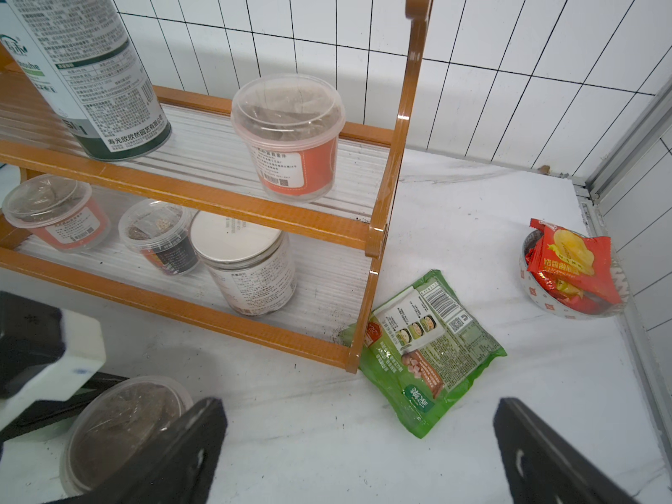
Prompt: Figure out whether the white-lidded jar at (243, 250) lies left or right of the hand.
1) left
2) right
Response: 1

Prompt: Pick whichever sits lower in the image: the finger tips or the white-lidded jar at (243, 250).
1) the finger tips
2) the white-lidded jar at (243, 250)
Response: 1

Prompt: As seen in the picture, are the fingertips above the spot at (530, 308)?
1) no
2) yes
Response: 1

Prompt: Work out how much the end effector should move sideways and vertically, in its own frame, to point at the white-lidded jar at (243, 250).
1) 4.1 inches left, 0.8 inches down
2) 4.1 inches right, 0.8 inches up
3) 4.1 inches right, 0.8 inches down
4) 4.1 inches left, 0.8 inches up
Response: 1

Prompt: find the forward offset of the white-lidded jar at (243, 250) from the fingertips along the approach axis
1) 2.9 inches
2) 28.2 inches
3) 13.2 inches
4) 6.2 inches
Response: 4

